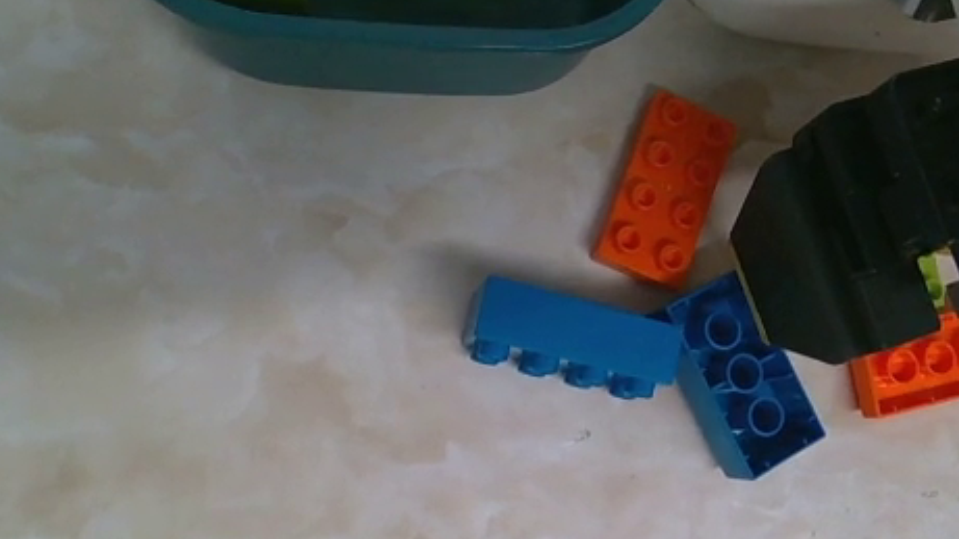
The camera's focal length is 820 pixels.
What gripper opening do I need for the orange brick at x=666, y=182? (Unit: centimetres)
Maybe 3.5 centimetres.
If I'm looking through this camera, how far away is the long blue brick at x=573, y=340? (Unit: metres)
It's about 0.249 metres away.
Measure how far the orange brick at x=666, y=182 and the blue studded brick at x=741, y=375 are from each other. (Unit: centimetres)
Estimated: 7.1 centimetres.
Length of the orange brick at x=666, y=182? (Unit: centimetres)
I'd guess 6.6 centimetres.
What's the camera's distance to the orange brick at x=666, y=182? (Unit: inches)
11.1 inches or so.
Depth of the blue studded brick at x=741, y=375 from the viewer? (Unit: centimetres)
That's 27.3 centimetres.
